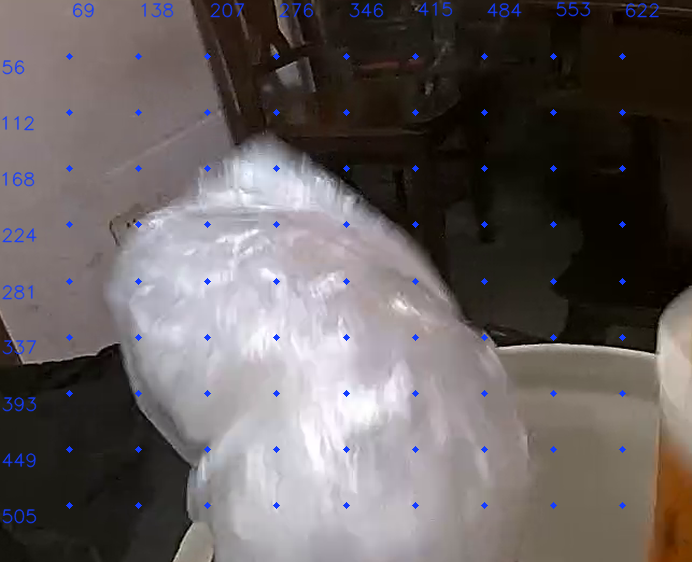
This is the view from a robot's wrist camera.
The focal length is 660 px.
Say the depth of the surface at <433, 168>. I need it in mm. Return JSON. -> {"result_mm": 1205}
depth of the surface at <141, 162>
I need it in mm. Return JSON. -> {"result_mm": 1164}
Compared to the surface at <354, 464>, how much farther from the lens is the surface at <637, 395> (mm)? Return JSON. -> {"result_mm": 162}
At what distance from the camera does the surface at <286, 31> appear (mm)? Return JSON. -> {"result_mm": 1475}
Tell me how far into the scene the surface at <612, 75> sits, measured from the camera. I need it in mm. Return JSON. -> {"result_mm": 645}
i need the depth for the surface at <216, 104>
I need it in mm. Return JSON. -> {"result_mm": 1342}
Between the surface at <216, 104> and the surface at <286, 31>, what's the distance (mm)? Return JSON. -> {"result_mm": 284}
